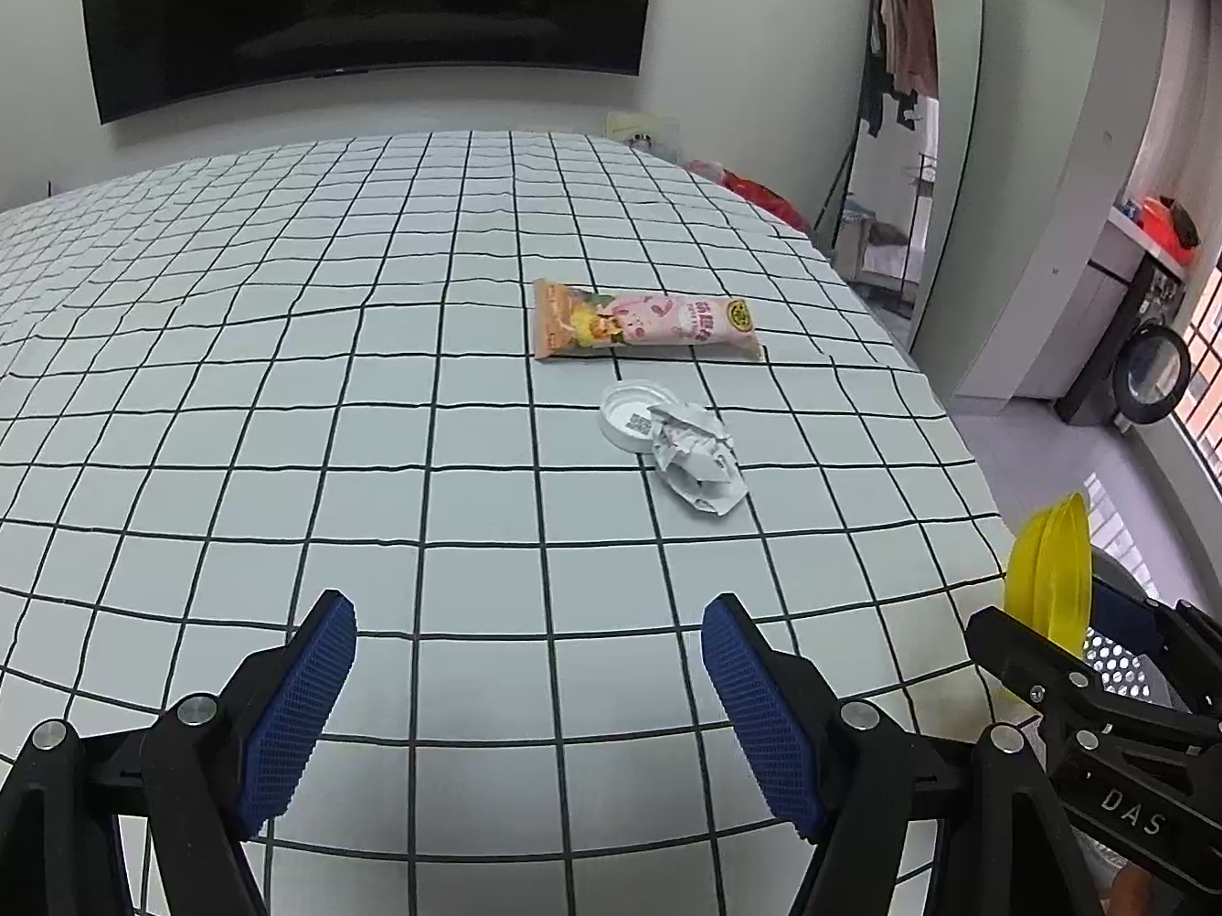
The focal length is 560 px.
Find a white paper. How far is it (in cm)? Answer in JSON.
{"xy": [694, 457], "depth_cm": 21.7}
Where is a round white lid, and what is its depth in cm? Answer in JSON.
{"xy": [628, 420], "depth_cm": 26.0}
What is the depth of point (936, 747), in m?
0.064
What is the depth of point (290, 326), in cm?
30.0
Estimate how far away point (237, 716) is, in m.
0.071
